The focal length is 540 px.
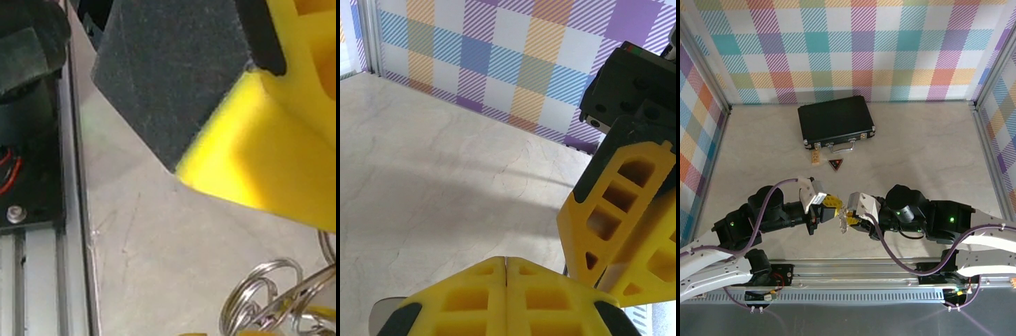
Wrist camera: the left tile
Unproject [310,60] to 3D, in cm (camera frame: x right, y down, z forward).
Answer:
(2.0, -1.5, 7.5)

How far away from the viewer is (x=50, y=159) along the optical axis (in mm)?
441

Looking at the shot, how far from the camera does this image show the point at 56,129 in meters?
0.452

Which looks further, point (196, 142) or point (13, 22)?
point (13, 22)

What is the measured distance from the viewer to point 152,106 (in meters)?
0.100

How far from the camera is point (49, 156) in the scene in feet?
1.451

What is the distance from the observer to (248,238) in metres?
0.414

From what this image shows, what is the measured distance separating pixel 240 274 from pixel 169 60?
1.077ft

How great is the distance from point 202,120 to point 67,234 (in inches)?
13.54

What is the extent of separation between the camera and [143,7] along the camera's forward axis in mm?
91

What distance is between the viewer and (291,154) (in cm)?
7.9

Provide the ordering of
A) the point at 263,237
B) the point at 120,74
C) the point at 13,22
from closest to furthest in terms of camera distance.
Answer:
the point at 120,74 < the point at 13,22 < the point at 263,237

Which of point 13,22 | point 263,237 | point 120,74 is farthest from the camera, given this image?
point 263,237

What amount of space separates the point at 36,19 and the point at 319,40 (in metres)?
0.311

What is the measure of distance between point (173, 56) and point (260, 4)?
0.067 feet

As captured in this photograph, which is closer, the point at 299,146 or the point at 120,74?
the point at 299,146

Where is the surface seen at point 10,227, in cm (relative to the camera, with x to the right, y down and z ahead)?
(-11.6, 4.4, 40.7)

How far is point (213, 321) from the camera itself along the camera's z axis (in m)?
0.378

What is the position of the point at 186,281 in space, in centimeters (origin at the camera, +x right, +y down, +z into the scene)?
(1.5, 8.3, 39.5)

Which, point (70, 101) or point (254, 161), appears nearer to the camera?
point (254, 161)

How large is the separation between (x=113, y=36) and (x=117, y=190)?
0.338 metres

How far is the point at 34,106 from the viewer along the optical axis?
0.402m

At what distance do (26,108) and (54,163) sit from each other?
6.0 centimetres
